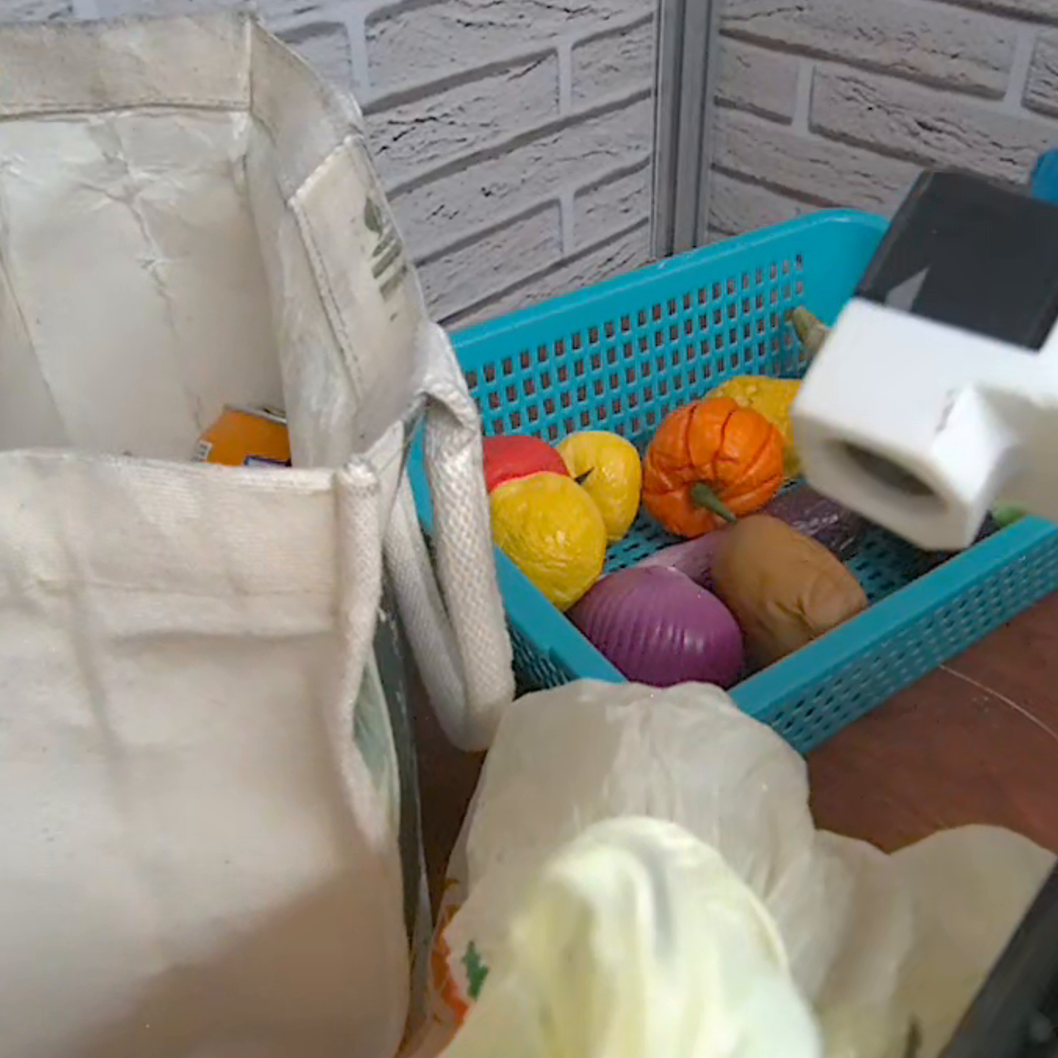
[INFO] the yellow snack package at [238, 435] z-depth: 45 cm
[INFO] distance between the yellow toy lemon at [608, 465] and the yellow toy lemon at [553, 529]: 10 cm
